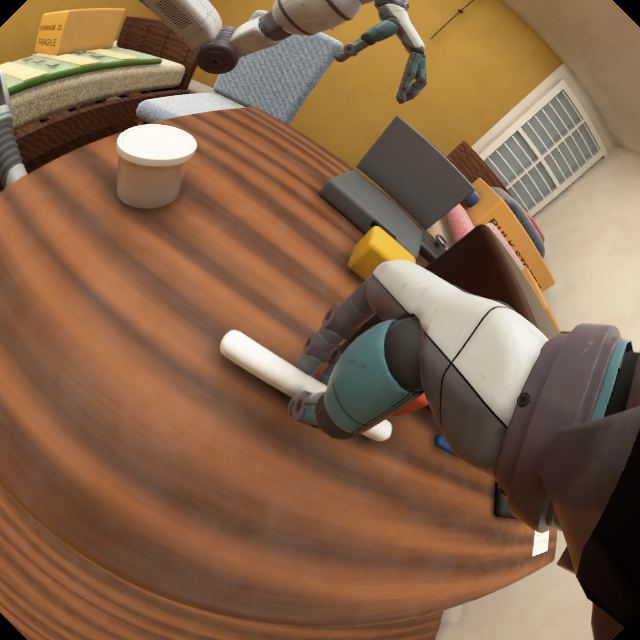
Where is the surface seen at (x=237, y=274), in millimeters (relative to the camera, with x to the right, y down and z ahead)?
(-87, -48, 262)

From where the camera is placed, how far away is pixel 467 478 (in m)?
0.30

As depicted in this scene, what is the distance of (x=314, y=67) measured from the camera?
72.0 centimetres

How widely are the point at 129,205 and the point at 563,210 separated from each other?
3.17 metres

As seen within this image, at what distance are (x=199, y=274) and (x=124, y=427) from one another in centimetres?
15.7

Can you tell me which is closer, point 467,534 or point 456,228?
point 467,534

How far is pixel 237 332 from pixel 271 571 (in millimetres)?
198

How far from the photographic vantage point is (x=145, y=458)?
13.7 centimetres

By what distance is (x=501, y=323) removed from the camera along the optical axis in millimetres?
66

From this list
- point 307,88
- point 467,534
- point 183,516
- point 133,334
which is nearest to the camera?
point 183,516

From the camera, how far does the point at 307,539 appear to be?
16.4cm

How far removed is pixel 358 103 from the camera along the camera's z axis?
191.5cm

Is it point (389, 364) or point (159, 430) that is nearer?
point (389, 364)

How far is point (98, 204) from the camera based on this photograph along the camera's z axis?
0.20m

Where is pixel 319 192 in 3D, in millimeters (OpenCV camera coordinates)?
(-1, -234, 440)

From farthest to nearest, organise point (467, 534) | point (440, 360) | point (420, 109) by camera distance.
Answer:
point (420, 109)
point (467, 534)
point (440, 360)

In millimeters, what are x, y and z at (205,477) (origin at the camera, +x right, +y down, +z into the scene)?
(-84, 115, 155)

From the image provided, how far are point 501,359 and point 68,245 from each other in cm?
32.1

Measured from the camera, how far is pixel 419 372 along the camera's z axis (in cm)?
8.9

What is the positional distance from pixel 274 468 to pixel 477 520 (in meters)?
0.35

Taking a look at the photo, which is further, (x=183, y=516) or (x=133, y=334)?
(x=133, y=334)

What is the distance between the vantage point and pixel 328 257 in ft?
1.20

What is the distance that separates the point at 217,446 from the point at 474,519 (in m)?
0.39
